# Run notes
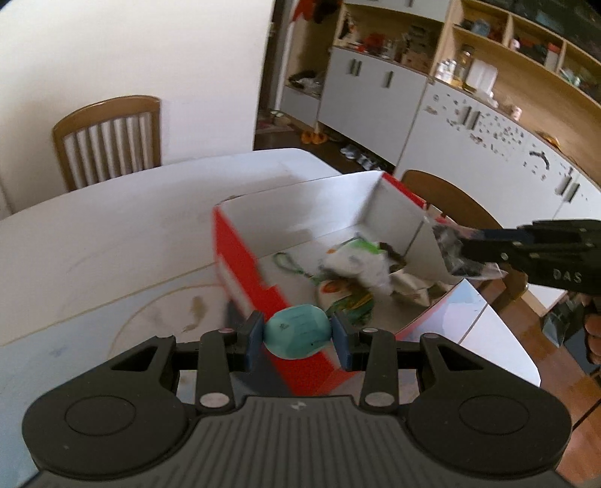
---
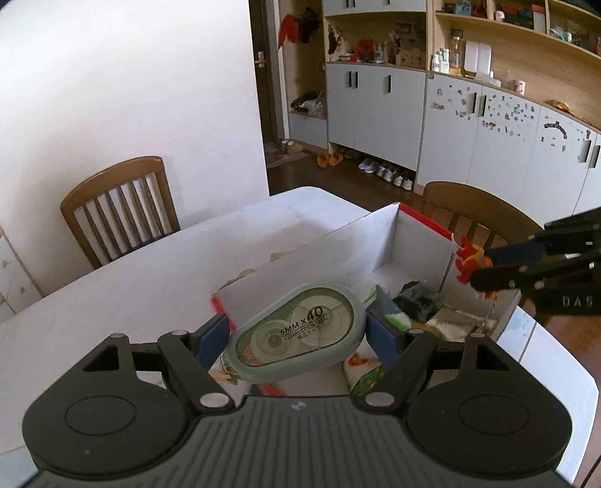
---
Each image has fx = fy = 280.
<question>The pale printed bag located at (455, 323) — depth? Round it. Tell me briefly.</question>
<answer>Close to 11 in.</answer>
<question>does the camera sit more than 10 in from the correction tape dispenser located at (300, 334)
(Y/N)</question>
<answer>N</answer>
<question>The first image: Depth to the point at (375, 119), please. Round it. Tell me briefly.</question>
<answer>Approximately 82 in.</answer>
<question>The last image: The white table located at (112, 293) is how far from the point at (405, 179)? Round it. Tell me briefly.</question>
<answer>Straight line: 87 in.</answer>
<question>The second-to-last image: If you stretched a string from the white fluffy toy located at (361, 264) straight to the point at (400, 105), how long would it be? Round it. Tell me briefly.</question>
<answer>The distance is about 81 in.</answer>
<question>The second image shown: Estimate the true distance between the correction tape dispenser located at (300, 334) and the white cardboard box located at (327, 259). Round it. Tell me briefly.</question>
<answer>Looks like 8 in.</answer>
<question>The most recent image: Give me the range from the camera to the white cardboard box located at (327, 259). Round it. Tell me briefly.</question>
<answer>I'd say 14 in.</answer>
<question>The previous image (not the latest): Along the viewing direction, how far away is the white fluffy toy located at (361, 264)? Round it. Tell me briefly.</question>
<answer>About 12 in.</answer>
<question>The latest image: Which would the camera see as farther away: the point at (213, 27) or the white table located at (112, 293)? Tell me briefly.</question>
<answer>It would be the point at (213, 27).</answer>
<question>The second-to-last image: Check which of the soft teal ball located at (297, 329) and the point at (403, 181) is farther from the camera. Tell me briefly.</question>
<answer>Probably the point at (403, 181).</answer>
